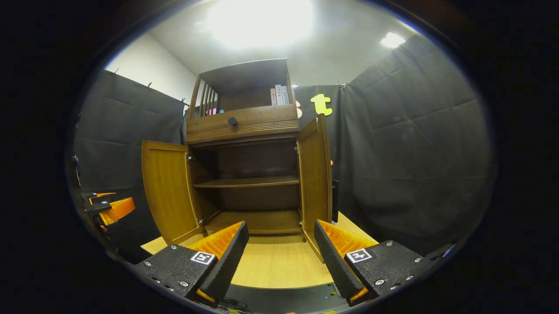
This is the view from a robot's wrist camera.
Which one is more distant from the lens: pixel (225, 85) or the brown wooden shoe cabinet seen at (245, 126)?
pixel (225, 85)
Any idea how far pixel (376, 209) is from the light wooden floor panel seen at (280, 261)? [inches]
29.1 inches
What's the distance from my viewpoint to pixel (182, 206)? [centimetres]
48.2 centimetres
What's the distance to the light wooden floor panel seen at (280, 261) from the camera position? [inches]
17.0 inches
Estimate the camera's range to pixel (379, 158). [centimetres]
78.9 centimetres
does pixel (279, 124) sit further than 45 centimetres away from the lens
yes
